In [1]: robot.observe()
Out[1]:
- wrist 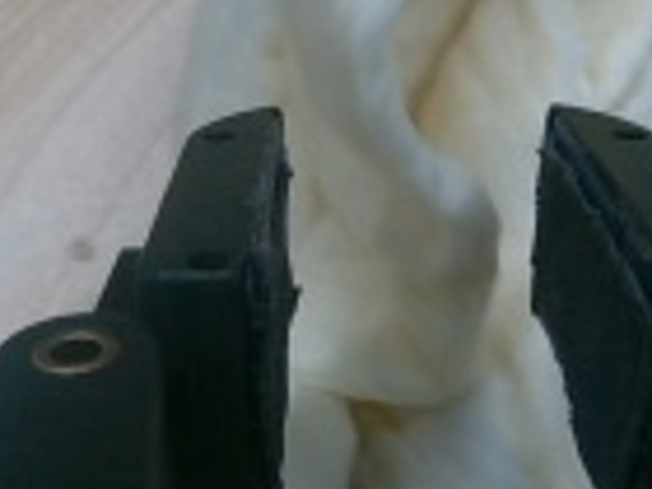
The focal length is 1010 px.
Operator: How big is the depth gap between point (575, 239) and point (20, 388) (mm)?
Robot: 22
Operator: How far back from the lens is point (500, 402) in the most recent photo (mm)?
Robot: 124
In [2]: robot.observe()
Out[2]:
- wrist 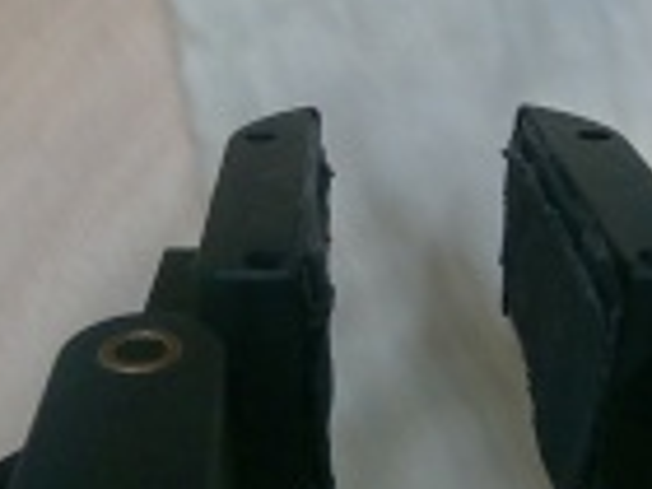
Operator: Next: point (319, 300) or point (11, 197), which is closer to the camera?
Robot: point (319, 300)
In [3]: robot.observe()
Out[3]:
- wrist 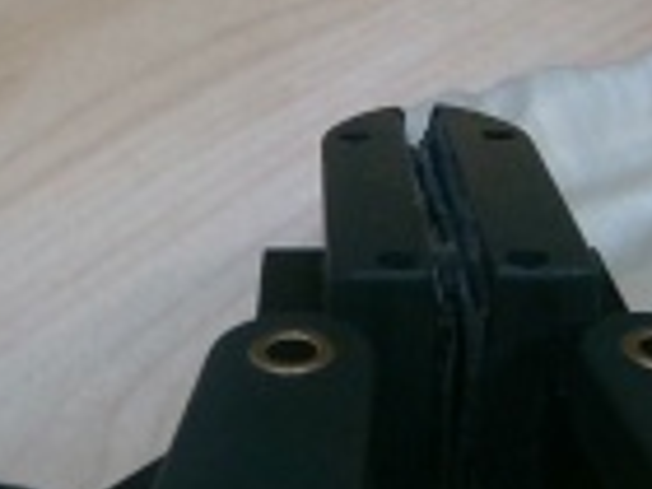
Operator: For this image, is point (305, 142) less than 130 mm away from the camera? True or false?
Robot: false
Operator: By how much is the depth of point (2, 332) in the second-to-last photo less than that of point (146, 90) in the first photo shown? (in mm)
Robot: 23
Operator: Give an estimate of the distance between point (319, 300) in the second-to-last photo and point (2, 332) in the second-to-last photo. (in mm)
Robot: 72
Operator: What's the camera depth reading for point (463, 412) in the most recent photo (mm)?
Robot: 90
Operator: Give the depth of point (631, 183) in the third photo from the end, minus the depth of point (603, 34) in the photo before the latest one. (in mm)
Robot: -66
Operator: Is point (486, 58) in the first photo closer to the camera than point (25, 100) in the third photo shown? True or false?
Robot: true
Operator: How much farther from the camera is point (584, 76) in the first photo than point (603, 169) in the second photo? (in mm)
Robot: 53
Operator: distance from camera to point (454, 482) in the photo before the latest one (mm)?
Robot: 133
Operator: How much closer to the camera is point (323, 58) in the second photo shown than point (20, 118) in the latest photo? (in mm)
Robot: 45
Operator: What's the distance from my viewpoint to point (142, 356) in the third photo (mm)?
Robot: 178
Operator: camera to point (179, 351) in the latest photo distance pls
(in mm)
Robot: 178
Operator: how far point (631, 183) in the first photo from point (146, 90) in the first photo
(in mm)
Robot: 99
